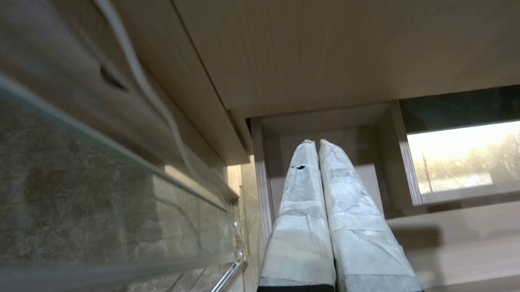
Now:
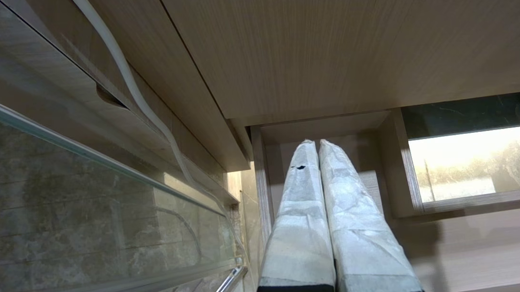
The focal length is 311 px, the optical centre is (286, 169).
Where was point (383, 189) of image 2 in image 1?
[382, 182]
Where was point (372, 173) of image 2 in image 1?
[371, 166]
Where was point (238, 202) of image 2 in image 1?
[238, 197]
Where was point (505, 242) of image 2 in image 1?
[503, 235]
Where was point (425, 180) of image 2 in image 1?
[424, 175]
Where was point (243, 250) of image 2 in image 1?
[243, 244]
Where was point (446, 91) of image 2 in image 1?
[443, 83]
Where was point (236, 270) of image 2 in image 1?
[235, 264]
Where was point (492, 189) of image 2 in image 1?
[490, 183]
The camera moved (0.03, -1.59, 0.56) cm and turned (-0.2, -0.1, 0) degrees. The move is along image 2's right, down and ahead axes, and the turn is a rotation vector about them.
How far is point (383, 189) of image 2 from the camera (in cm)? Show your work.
In image 1: (382, 182)
Lens distortion: small
With the camera's turn undone = (382, 182) rotated by (0.2, 0.1, 0) degrees = (383, 181)
Shift in y = 181 - 189 = -8 px, too small to triangulate
Depth ≈ 63.8 cm
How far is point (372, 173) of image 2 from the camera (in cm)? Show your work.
In image 1: (371, 166)
Lens distortion: small
With the camera's turn undone = (371, 166) rotated by (0.2, 0.1, 0) degrees = (372, 165)
Shift in y = 165 - 173 = -8 px, too small to triangulate
Depth ≈ 64.5 cm
